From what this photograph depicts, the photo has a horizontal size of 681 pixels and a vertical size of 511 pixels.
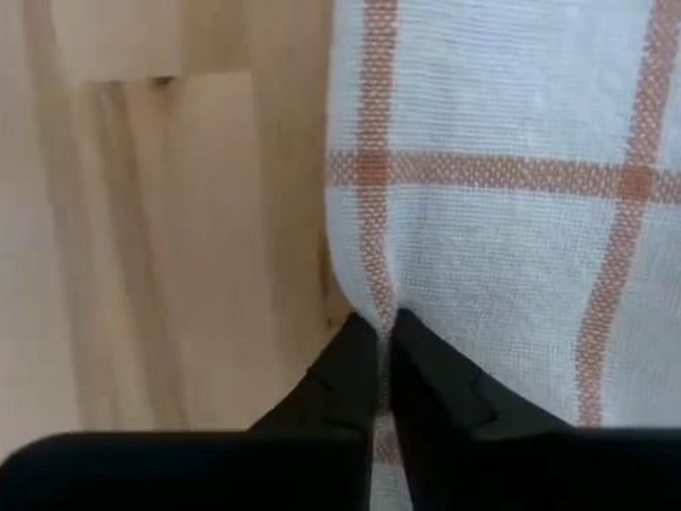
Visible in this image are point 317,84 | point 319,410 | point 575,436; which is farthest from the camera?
point 317,84

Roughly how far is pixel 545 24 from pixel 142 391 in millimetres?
113

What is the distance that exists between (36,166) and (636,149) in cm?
12.1

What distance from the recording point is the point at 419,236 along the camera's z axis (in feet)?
0.314

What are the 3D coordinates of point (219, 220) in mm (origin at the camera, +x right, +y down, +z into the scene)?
(-25, -7, 93)

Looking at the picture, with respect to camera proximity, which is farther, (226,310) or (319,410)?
(226,310)

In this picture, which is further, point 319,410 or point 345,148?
point 345,148

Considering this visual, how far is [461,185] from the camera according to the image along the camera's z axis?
3.69 inches

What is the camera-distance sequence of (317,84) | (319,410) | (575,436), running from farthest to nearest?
(317,84)
(319,410)
(575,436)

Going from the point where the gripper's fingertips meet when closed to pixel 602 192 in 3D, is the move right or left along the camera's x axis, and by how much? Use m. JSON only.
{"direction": "right", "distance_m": 0.043}

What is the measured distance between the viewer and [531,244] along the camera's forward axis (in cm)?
9.6

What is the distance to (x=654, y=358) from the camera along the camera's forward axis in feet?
0.335

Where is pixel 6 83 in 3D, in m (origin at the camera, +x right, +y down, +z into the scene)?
(-0.066, -0.034, 0.089)

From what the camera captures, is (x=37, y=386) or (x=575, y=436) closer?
(x=575, y=436)

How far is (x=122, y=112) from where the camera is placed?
0.089 meters

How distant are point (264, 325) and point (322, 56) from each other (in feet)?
0.181

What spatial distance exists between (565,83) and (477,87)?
0.017 meters

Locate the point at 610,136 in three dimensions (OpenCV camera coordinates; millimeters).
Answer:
(54, -24, 91)

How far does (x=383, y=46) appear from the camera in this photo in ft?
0.280

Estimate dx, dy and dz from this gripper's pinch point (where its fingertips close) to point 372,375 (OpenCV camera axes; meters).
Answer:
(-0.005, 0.000, -0.036)

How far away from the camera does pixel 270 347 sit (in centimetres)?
10.0

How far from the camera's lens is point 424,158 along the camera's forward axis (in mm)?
92

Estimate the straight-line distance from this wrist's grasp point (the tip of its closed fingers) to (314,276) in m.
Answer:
0.025

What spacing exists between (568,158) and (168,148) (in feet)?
0.262

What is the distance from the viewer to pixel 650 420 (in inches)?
4.12
